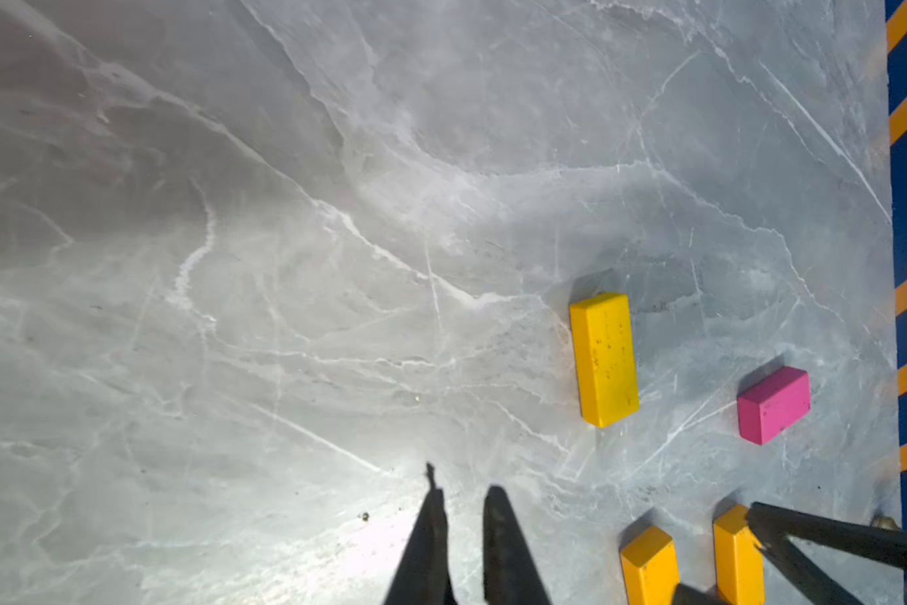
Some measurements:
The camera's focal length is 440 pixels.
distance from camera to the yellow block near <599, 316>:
22.3 centimeters
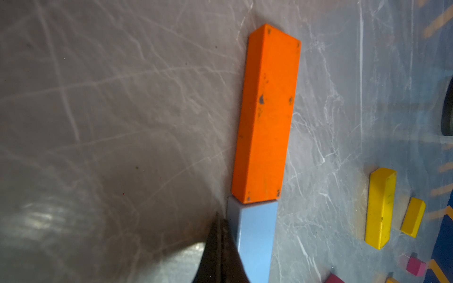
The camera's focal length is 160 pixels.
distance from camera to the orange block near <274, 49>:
8.2 centimeters
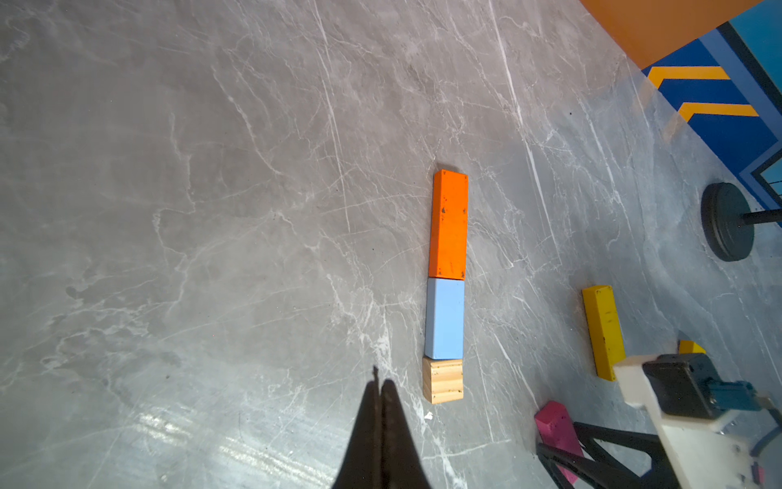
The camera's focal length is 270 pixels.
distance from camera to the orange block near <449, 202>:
23.8 centimeters
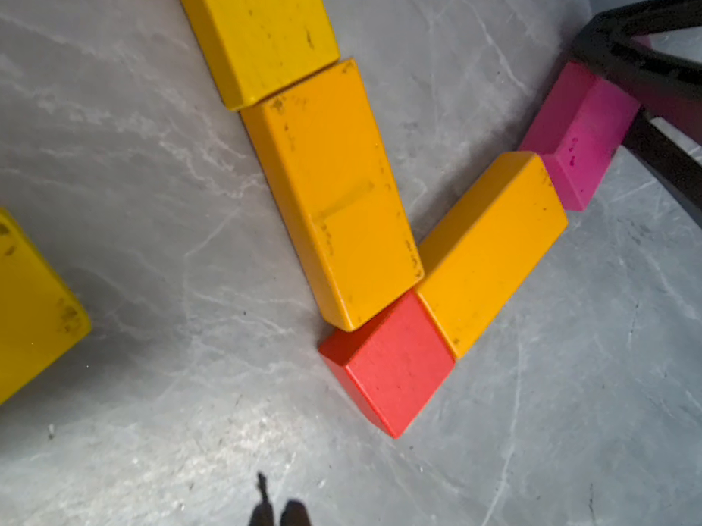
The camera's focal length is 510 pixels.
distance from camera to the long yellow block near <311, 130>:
12.5 centimeters
